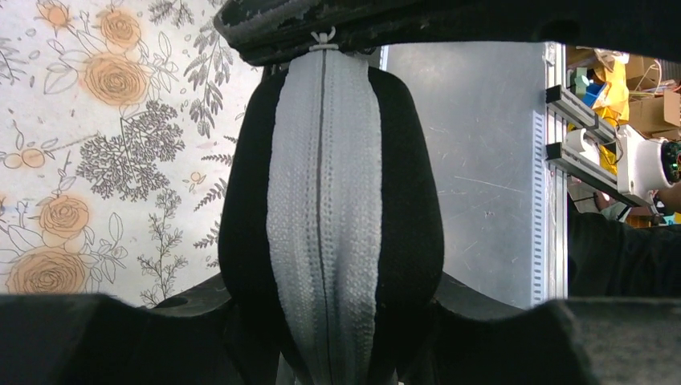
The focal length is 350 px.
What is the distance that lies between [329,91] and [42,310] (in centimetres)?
6.9

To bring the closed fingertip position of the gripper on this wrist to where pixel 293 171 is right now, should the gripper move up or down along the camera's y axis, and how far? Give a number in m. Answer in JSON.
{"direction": "up", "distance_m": 0.025}

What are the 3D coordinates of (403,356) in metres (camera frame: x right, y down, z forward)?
(0.016, 0.041, 0.089)

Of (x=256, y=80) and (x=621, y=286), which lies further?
(x=621, y=286)

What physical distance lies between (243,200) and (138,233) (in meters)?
0.217

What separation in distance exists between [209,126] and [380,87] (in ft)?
0.783

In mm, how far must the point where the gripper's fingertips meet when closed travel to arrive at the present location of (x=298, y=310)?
70

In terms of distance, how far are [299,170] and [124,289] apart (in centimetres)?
23.4

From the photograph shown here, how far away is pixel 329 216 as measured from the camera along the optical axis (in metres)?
0.078

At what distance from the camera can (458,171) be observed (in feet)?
1.548

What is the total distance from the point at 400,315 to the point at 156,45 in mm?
295

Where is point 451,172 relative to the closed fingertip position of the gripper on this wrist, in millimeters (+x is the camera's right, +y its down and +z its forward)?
(149, -50, 313)

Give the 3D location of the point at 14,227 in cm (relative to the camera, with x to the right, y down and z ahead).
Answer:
(-21.0, 2.0, 21.8)

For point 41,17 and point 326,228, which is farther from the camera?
point 41,17

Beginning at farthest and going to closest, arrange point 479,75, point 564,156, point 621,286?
point 621,286 → point 564,156 → point 479,75

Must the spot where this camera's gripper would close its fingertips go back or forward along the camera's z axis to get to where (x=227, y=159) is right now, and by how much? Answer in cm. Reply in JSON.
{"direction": "forward", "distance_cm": 14.9}

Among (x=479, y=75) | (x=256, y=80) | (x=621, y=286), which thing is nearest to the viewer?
(x=256, y=80)

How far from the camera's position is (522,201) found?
555 mm

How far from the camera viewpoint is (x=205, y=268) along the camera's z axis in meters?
0.280

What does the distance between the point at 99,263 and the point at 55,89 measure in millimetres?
125

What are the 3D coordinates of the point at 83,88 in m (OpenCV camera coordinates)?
(-0.186, -0.078, 0.246)

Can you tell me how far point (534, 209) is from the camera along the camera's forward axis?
0.572m

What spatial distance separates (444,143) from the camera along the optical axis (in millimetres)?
460

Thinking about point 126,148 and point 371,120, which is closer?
point 371,120

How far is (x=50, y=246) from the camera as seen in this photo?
0.227 m

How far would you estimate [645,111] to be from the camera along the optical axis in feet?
8.409

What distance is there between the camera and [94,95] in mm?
248
